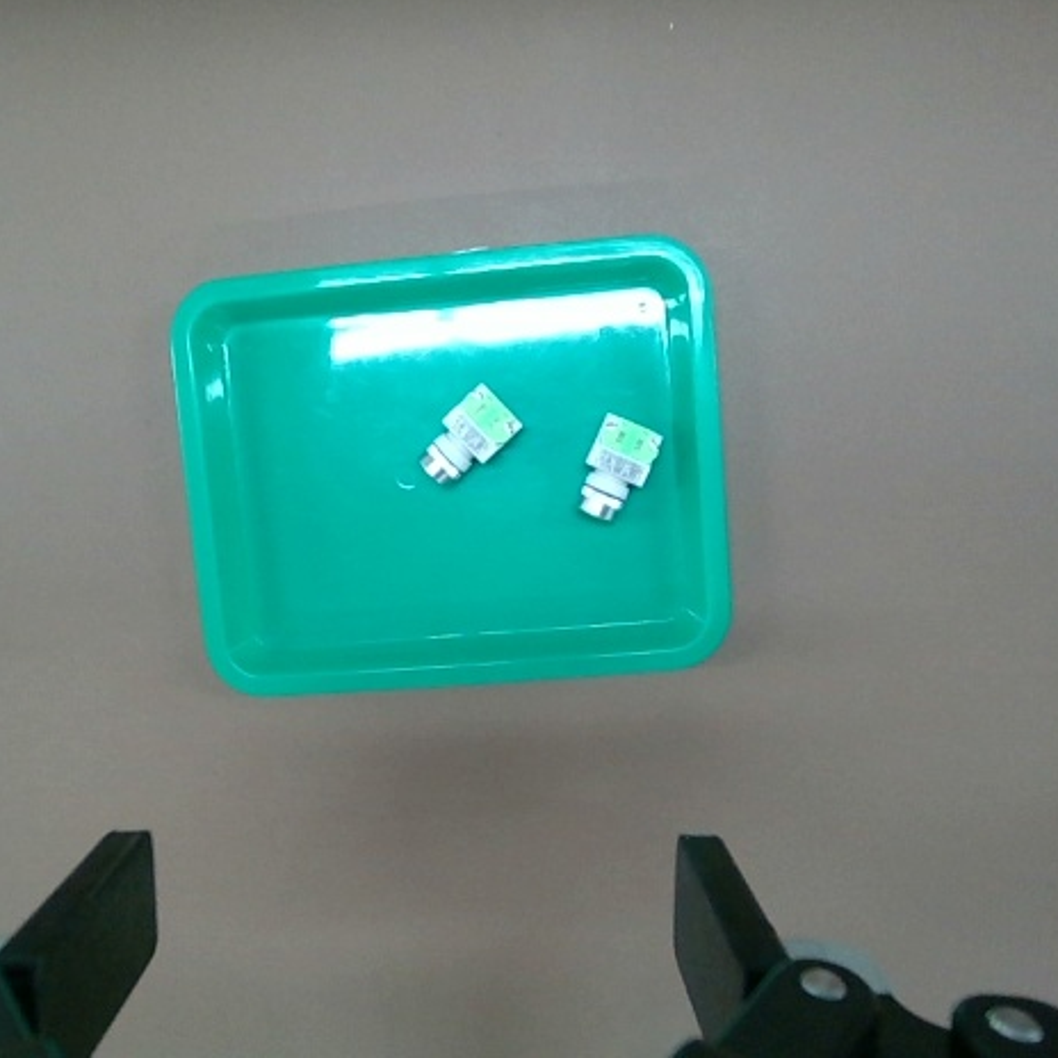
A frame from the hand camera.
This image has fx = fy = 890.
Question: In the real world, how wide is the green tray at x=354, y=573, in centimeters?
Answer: It measures about 32.9 centimeters.

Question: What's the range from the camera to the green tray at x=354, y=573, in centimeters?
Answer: Around 58.7 centimeters.

